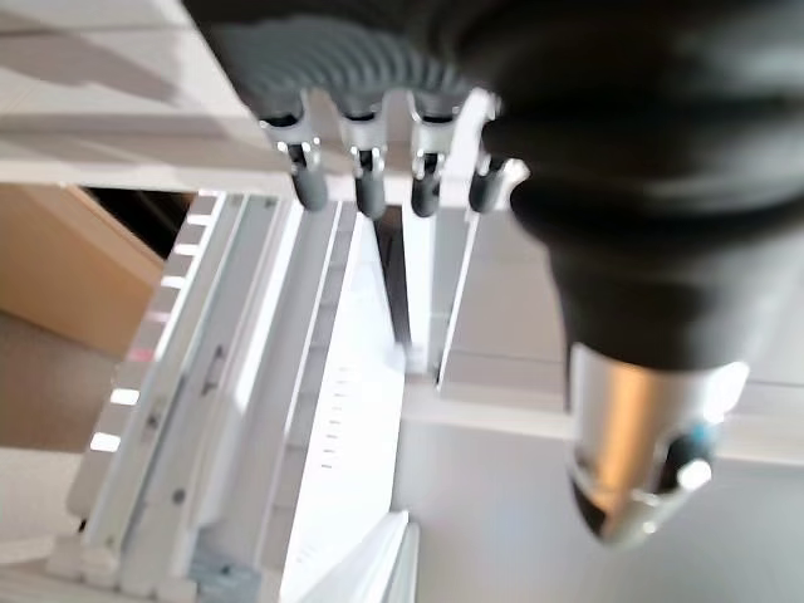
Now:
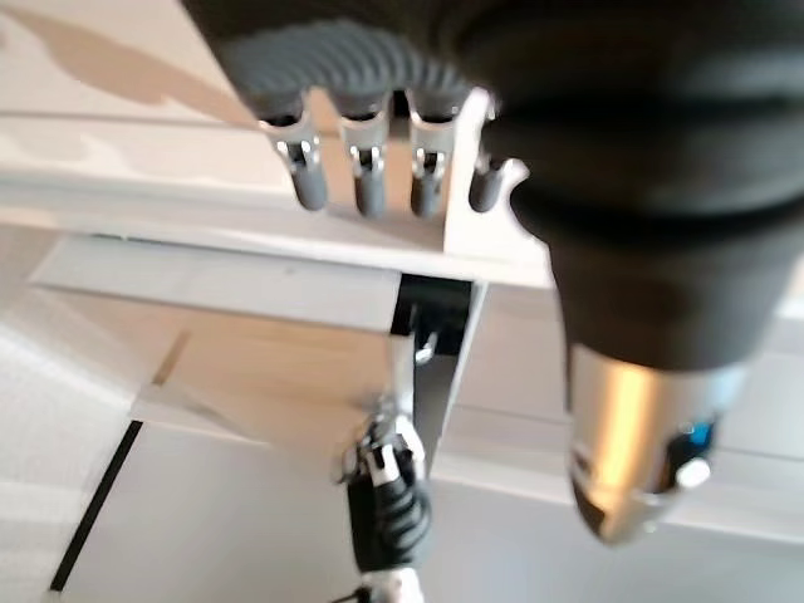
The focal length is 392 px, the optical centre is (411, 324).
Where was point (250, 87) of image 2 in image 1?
on the gripper
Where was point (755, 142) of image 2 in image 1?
on the gripper
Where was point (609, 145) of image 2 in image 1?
on the gripper
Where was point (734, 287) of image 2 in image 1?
on the gripper
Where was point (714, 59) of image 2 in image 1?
on the gripper
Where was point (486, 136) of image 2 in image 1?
on the gripper
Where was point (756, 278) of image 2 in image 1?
on the gripper
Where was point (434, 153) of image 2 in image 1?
on the gripper
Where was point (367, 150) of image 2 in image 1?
on the gripper
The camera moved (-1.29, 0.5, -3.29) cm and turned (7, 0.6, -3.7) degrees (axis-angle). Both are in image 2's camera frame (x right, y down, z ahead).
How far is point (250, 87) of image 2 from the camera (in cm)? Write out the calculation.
Match in image 1: it moves with the camera, so can't triangulate
Depth: about 8.9 cm
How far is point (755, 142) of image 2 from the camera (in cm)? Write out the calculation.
Match in image 1: it moves with the camera, so can't triangulate
Depth: about 4.5 cm
